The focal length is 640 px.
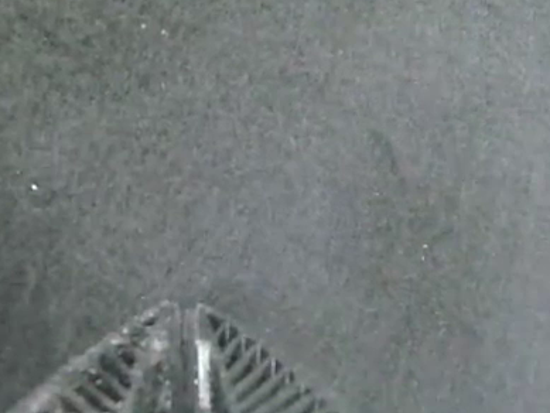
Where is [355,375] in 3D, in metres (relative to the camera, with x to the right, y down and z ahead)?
(0.020, 0.041, 0.157)

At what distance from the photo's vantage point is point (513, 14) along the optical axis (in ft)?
0.630

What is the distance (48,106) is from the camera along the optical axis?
139 millimetres

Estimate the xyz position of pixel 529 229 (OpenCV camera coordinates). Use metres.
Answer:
(0.070, 0.007, 0.183)

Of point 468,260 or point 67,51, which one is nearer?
point 67,51

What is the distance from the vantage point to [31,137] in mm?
137

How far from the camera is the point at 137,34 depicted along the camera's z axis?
0.149 m

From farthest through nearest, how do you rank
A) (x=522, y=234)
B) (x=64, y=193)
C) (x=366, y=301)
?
(x=522, y=234) → (x=366, y=301) → (x=64, y=193)

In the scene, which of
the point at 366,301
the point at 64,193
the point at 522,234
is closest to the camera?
the point at 64,193

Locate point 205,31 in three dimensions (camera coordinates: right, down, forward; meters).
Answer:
(-0.017, -0.042, 0.156)

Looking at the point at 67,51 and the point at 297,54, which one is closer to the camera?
the point at 67,51

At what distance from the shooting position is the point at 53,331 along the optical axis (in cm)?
13.2

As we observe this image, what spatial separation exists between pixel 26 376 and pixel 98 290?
23 mm

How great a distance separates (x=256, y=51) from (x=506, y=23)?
0.256ft

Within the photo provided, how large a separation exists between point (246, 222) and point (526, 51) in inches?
3.94

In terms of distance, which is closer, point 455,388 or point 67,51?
point 67,51

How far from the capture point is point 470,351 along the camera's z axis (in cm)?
17.0

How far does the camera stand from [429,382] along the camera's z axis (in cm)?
16.4

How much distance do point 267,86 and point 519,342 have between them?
3.77 inches

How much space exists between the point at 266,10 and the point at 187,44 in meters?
0.023

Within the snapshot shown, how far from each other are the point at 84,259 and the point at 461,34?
0.120 meters

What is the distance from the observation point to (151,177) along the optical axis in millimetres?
145

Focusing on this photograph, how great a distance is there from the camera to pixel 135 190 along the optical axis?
0.144 meters
